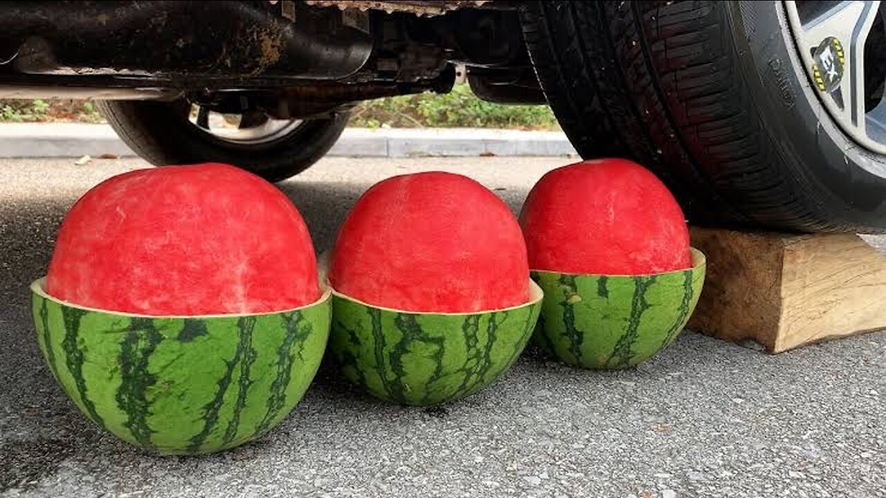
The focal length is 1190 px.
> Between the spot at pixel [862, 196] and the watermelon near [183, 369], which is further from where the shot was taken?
spot at pixel [862, 196]
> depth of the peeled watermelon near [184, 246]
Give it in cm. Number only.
95.7
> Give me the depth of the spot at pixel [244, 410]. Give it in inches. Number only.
38.8
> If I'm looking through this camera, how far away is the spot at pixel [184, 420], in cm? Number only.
97.3
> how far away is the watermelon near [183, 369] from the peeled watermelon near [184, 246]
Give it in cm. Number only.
9.9
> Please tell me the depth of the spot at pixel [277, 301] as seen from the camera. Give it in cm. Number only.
98.3
